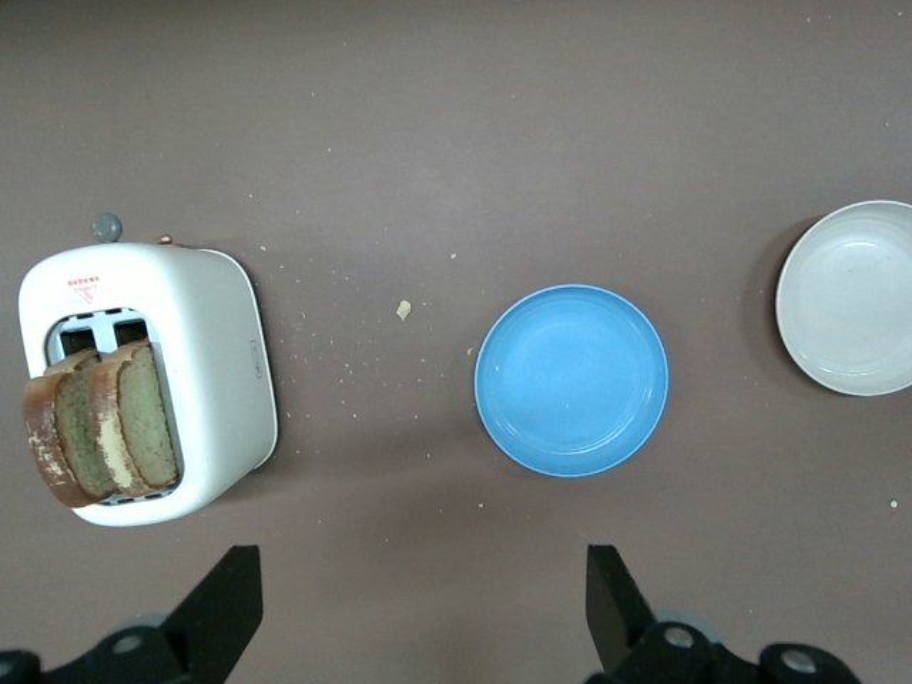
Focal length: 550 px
The blue plate seen at <572, 369> sits, compared with the toaster, to the right in the photo.
The outer slice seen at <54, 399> is the target; the vertical direction the toaster needs to travel in the image is down.
Direction to move the gripper sideways, toward the outer slice: left.
Pushing the outer slice to the blue plate seen at <572, 369> moves it, in depth from the camera, farther
